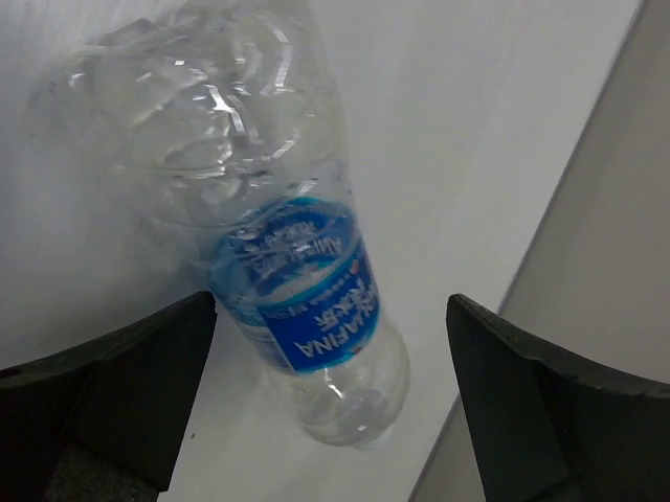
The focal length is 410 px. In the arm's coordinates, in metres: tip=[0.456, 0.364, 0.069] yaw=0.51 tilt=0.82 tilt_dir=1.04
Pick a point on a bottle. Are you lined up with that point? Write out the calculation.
Bottle: at (207, 105)
Where the gripper would land, going straight down: (328, 300)
Error right in the image ≈ -0.013 m
Error up in the image ≈ 0.063 m
Image right, in the arm's axes = (cos(yaw), sin(yaw)) = (cos(0.51), sin(0.51)) = (0.873, 0.488)
Image up, in the arm's axes = (-sin(yaw), cos(yaw)) = (-0.488, 0.873)
Move = error right * image right + error up * image up = -0.013 * (0.873, 0.488) + 0.063 * (-0.488, 0.873) = (-0.042, 0.049) m
New position = tip + move = (0.456, 0.364) + (-0.042, 0.049) = (0.414, 0.413) m
Length of the move = sqrt((-0.042)^2 + 0.049^2) = 0.065 m
Lined up (within 0.02 m)? 0.065 >= 0.02, so no
